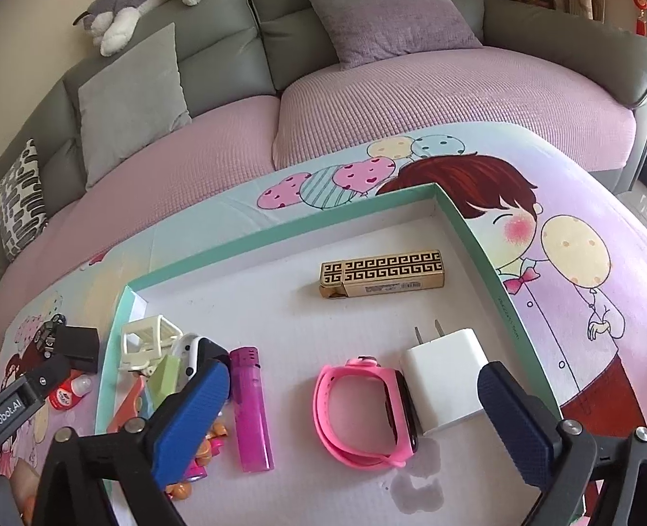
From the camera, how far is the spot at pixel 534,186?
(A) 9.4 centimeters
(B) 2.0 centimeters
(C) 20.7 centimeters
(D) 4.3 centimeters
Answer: (C)
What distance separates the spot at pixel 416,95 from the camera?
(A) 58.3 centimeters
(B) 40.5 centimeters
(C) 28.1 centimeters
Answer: (B)
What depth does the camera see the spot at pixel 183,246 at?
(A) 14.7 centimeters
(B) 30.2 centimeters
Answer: (B)
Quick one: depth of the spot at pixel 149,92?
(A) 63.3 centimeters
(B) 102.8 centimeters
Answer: (A)
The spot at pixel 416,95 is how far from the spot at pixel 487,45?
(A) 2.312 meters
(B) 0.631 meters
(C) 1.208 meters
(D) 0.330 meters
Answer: (B)
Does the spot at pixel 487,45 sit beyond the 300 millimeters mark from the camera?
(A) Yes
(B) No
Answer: (A)
